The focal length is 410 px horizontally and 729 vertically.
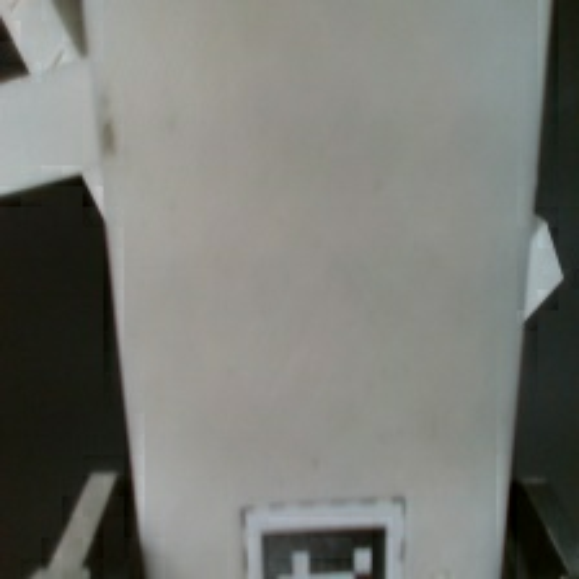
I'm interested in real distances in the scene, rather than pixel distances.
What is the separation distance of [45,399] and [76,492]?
0.123ft

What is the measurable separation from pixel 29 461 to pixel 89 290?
7.5 centimetres

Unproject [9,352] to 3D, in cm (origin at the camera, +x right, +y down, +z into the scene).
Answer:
(-16.1, 2.2, 23.2)

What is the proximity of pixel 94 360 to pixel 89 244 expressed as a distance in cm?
3.9

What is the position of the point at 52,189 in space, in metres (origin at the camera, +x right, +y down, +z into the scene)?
(-0.127, -0.028, 0.217)

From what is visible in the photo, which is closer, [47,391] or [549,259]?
[549,259]

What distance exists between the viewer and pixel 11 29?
0.17 m

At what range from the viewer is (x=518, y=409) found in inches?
9.78

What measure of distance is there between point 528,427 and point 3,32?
31.5 centimetres

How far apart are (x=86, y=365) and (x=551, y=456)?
28.2 cm

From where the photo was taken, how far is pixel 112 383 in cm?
23.7

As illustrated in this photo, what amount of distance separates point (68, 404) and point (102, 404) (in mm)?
19

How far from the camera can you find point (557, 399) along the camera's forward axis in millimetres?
248

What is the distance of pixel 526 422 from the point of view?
0.820ft

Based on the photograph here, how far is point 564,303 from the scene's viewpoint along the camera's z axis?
237mm

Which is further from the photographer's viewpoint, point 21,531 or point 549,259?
point 21,531

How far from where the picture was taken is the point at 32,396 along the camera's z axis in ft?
0.78

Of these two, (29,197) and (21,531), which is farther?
(21,531)

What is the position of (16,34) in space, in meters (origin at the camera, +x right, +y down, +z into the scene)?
(-0.119, -0.060, 0.175)

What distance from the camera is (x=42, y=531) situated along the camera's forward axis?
0.830ft

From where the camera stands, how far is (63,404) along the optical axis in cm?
23.9
